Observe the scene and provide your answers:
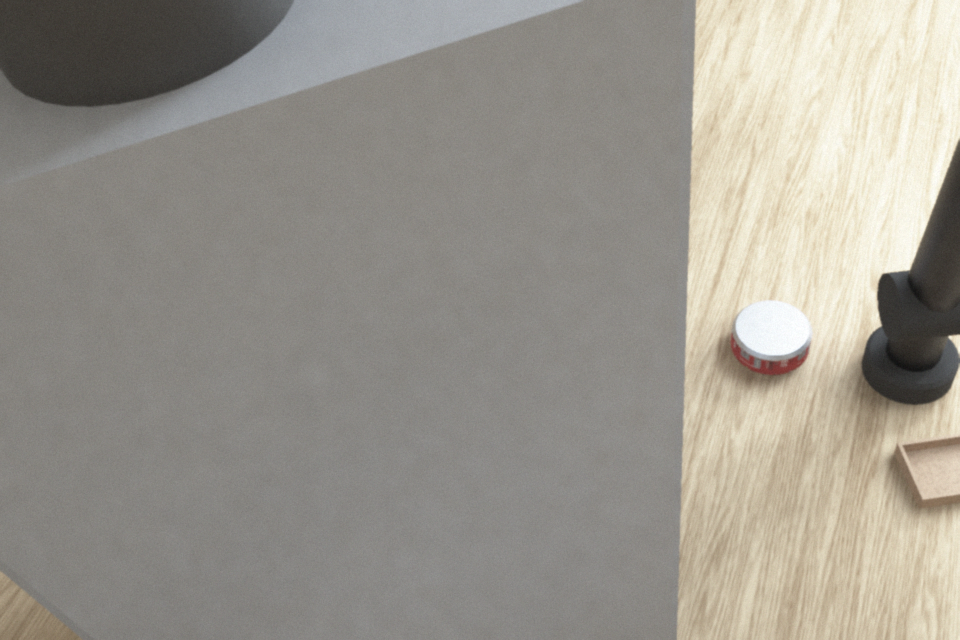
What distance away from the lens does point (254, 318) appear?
359 millimetres

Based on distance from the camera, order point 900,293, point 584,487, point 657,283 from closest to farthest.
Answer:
point 657,283, point 584,487, point 900,293

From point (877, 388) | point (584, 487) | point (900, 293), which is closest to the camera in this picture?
point (584, 487)

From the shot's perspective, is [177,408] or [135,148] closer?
[135,148]

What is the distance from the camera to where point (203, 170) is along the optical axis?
1.004 ft

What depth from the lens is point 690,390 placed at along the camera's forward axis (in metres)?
1.041

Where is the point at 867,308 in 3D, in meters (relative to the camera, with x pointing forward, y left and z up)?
(1.078, -0.442, 0.013)

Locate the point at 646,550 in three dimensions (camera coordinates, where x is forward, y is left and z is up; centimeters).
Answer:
(61.2, -10.8, -14.9)

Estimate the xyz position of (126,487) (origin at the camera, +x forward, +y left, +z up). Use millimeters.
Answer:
(405, 152, -72)

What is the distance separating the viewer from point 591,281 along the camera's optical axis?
406mm

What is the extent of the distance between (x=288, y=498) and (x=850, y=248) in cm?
89.2

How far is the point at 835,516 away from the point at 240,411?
2.326ft

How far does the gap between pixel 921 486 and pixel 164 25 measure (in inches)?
34.04

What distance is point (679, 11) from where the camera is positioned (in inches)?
12.64

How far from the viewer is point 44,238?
1.001 ft

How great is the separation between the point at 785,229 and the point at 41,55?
102.0 centimetres

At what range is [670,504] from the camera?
0.577m

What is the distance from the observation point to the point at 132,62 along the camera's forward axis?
0.296 metres

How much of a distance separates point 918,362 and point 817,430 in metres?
0.121

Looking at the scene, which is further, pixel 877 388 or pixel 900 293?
pixel 877 388

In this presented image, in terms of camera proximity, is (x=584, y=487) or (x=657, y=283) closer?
(x=657, y=283)

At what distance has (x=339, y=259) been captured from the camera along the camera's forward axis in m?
0.352

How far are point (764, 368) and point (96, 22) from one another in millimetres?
867
